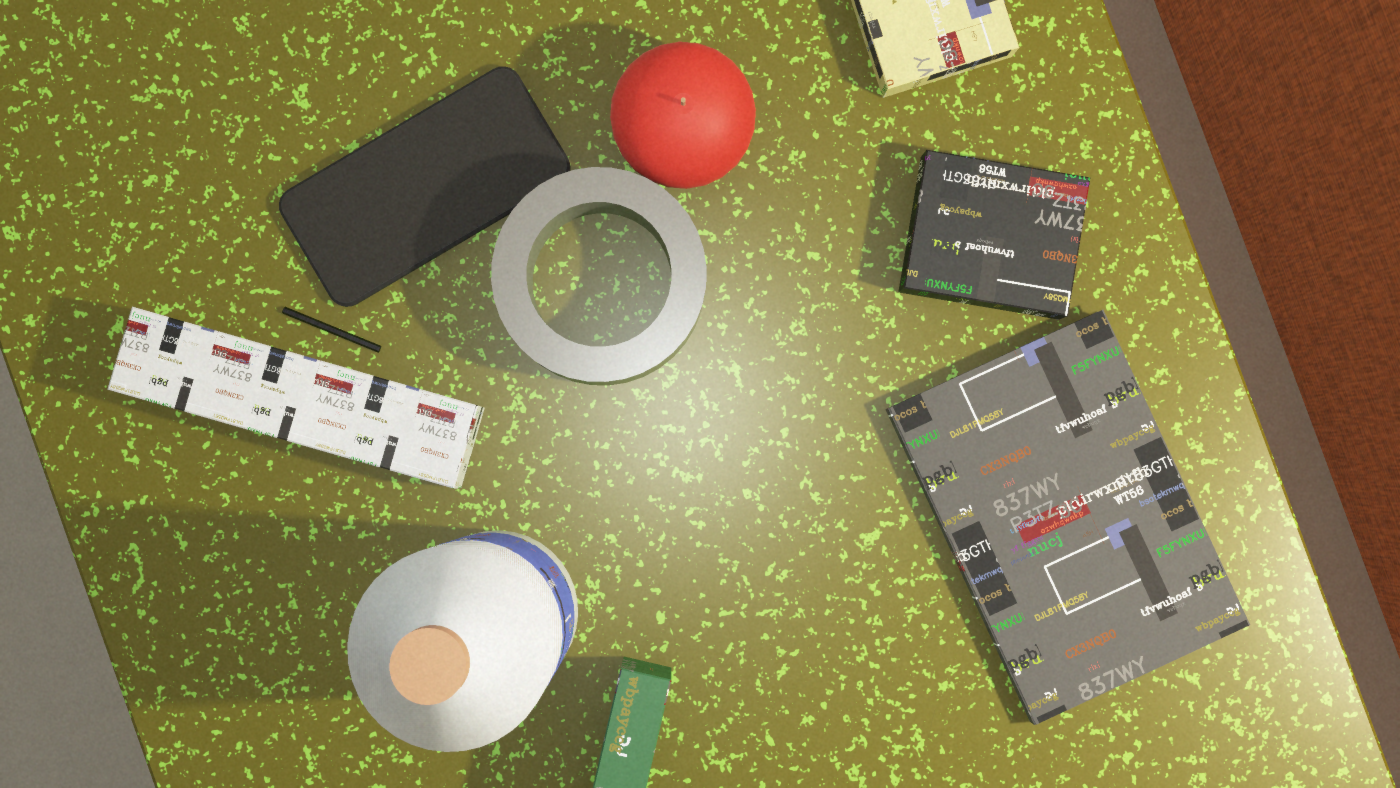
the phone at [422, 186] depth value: 1114 mm
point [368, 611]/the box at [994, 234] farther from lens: The box at [994, 234]
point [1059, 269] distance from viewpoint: 1097 mm
